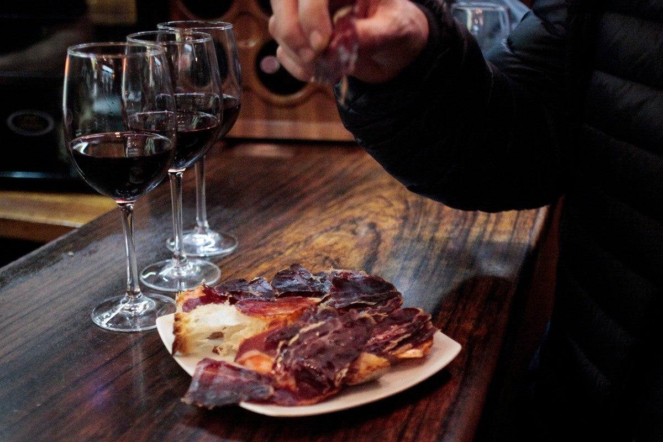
Is the wine glass at column 122, row 148's width bigger than 6 inches?
no
Which is nearer to the camera, would you say: the wine glass stem at column 130, row 252 or the white ceramic plate at column 347, row 394?
the white ceramic plate
Report the longest visible dimension of the wine glass rim at column 116, row 45. Give it in inches.
2.7 inches
If you measured the red wine in glass at column 122, row 162 with a tape, what would you get along its longest side in inches?
2.8 inches
wondering how long the wine glass at column 122, row 148 is
Give it in inches.
8.1 inches
How far is the wine glass at column 122, row 148 from me, looking through this camera in inches?
29.8 inches
